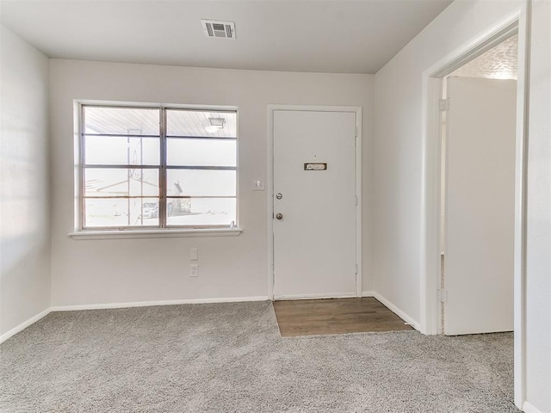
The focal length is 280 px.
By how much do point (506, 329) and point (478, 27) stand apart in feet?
7.43

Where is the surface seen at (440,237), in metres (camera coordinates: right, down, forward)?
(1.33, 0.25, 2.26)

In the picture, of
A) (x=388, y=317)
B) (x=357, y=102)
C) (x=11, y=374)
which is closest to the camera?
(x=11, y=374)

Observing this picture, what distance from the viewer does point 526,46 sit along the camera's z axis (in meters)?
1.41

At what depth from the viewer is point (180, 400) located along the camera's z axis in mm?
1533

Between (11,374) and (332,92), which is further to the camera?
(332,92)

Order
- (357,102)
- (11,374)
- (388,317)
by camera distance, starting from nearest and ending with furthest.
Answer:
1. (11,374)
2. (388,317)
3. (357,102)

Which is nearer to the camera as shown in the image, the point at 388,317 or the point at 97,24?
the point at 97,24

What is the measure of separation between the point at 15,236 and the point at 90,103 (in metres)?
1.41

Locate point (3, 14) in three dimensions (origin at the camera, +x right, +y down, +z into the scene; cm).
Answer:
(-197, -139, 203)

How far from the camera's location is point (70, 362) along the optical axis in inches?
74.2

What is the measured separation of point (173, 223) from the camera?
2.98 m

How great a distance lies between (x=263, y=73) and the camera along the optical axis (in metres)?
2.95

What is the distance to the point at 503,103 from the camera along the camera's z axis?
85.6 inches

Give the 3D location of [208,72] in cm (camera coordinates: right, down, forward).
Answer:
(-69, -138, 289)

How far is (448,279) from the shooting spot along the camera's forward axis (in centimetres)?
221

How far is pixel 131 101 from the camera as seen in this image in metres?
2.82

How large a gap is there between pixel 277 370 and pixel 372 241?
6.05ft

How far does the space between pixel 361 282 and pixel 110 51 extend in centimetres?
338

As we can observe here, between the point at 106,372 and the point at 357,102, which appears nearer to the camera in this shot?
the point at 106,372

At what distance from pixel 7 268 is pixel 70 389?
4.09 ft

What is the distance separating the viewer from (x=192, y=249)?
9.55 ft

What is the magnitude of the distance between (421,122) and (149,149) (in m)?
2.58
